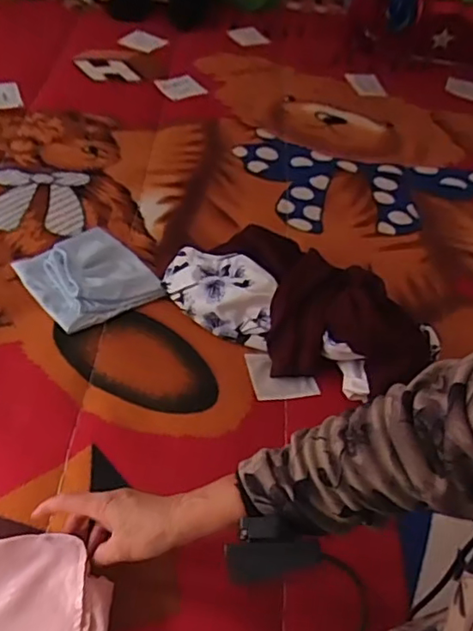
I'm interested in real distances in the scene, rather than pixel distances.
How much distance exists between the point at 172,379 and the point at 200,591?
0.837 feet

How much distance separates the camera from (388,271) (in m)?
0.886

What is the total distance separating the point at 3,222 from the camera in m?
0.842

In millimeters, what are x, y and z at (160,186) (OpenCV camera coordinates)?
(-122, -188, 949)

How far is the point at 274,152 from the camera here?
106.8cm

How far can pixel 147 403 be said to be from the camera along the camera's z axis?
0.646 metres

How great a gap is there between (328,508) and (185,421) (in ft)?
0.864

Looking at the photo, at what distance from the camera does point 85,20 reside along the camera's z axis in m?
1.273

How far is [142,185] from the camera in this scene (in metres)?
0.944

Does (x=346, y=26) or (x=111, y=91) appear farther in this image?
(x=346, y=26)

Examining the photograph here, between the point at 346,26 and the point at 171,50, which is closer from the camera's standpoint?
the point at 171,50

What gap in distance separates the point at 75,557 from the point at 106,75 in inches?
36.86

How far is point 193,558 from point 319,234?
571 millimetres

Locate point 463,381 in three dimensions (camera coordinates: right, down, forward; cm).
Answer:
(12.9, 4.2, 33.2)

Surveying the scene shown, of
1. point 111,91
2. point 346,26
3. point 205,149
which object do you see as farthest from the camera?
point 346,26

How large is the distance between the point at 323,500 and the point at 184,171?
69.5cm

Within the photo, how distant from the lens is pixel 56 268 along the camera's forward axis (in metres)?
0.760

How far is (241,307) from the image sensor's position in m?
0.725

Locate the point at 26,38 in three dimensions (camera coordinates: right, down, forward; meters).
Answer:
(-0.403, -0.506, 1.195)

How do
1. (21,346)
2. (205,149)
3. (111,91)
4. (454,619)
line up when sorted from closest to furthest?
(454,619) → (21,346) → (205,149) → (111,91)

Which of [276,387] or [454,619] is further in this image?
[276,387]

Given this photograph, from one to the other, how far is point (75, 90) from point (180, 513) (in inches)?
37.52

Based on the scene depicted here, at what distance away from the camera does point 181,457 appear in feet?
2.013
